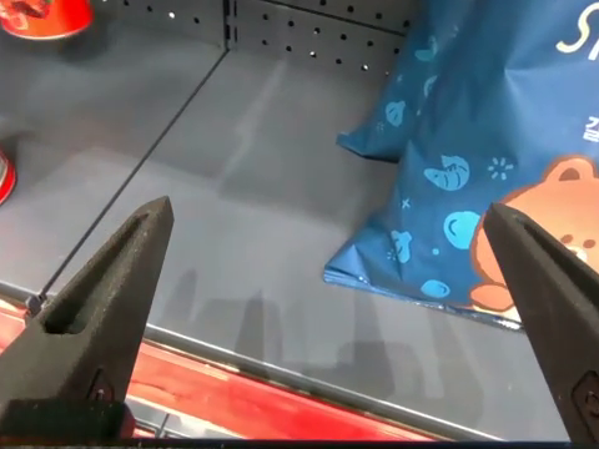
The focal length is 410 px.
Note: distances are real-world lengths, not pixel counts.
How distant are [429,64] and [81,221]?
251 mm

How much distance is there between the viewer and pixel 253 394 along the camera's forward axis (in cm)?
23.2

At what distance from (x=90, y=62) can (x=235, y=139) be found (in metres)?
0.175

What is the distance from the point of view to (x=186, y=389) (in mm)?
241

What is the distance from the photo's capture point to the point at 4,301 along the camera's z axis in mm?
240

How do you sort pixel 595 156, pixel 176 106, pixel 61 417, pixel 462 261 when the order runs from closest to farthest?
1. pixel 61 417
2. pixel 595 156
3. pixel 462 261
4. pixel 176 106

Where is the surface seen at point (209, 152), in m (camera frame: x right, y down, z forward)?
(-0.071, -0.057, 0.328)

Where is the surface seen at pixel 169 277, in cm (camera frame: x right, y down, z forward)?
(-8.1, 3.3, 25.9)

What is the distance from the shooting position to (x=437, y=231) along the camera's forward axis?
21.7 cm

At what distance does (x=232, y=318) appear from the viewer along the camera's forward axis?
9.74 inches

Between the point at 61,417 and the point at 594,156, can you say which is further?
the point at 594,156

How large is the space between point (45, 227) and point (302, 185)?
17.9 cm

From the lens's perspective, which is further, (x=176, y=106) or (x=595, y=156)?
(x=176, y=106)

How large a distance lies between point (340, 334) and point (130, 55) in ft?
1.094

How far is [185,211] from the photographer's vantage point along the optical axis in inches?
11.45

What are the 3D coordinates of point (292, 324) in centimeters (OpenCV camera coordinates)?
(-0.3, 6.1, 24.9)

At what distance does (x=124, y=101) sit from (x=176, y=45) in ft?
0.307

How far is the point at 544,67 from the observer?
0.159 m

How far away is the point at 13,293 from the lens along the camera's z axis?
0.245 metres

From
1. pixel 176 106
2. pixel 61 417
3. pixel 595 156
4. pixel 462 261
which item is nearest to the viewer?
pixel 61 417

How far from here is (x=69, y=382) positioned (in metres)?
0.068

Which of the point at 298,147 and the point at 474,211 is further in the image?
the point at 298,147

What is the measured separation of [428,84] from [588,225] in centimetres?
12.8
